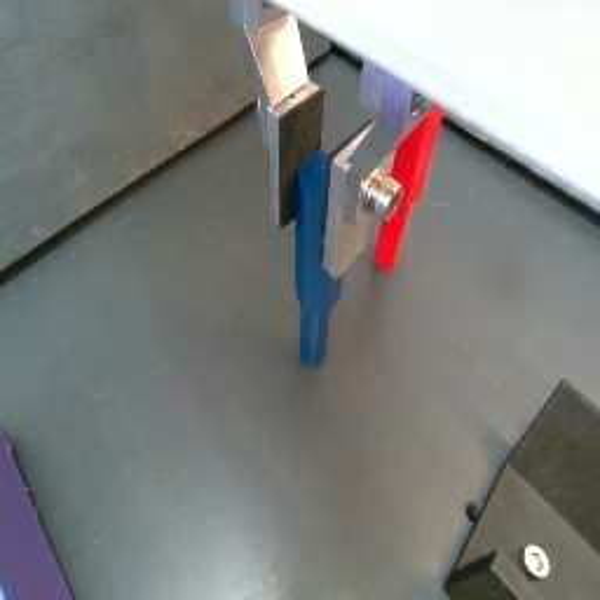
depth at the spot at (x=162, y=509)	7.0 inches
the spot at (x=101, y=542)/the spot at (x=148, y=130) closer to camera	the spot at (x=101, y=542)
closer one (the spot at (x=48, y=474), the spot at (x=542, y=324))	the spot at (x=48, y=474)
